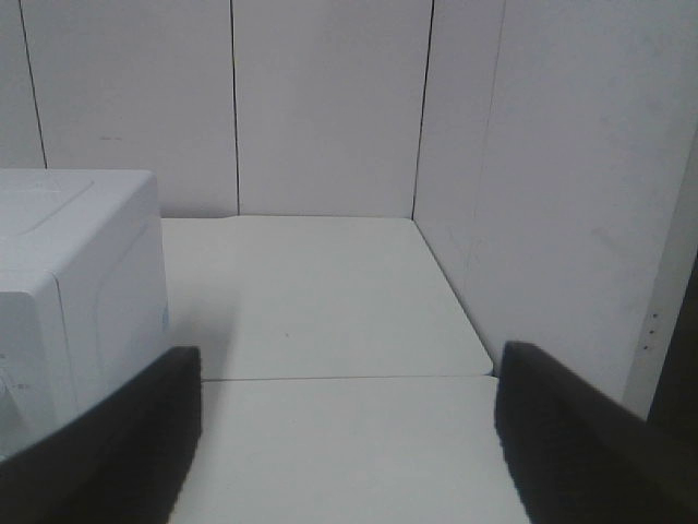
The spot at pixel (372,139) is how far from the spot at pixel (594,439), in mm?
1062
The spot at pixel (219,36) is how far from the spot at pixel (694,252), in mm?
884
The spot at pixel (589,130) is how far from the spot at pixel (333,415), in mm?
399
From the camera's viewpoint, is the spot at pixel (237,209) closer in than the spot at pixel (333,415)? Yes or no?
No.
the depth at the spot at pixel (594,439), in mm?
80
How far away from the viewer does the spot at pixel (372,139) sit, in mm?
1115
